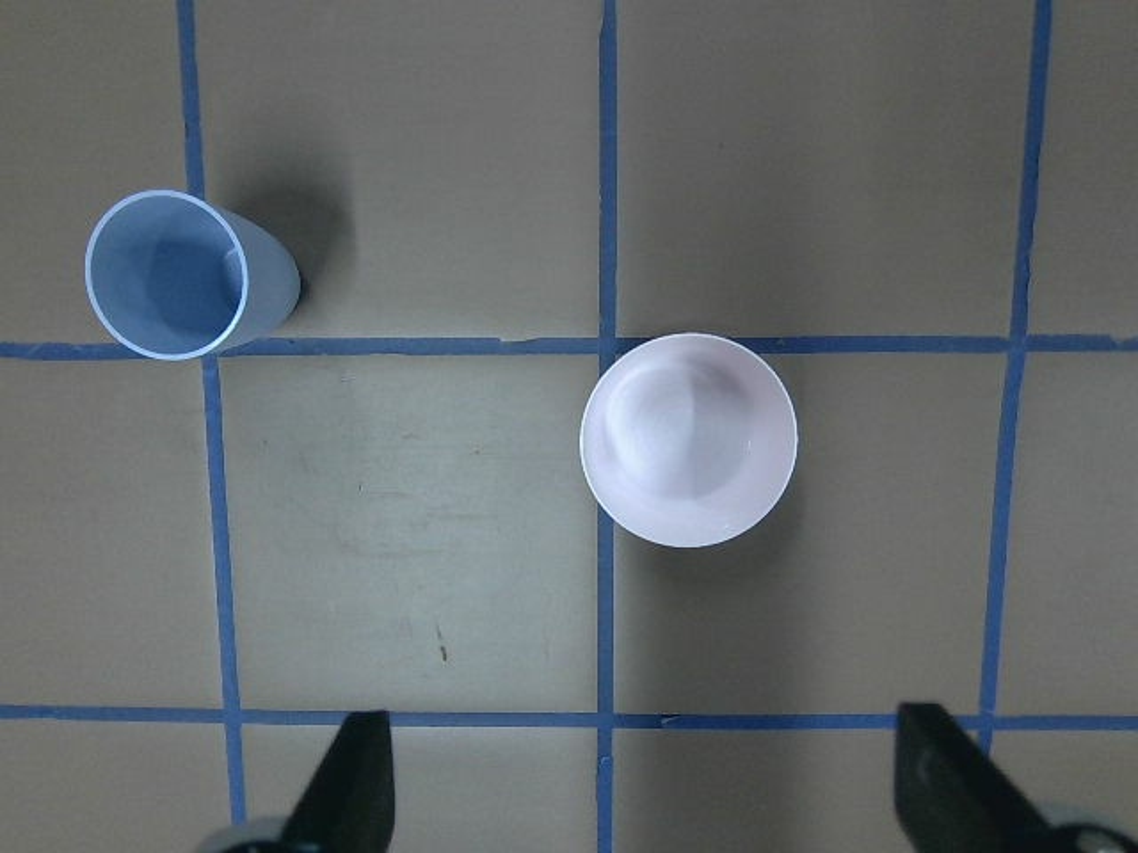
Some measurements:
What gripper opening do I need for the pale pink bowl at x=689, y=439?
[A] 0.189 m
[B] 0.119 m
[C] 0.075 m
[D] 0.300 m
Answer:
B
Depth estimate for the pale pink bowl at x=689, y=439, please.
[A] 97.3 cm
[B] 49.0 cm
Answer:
B
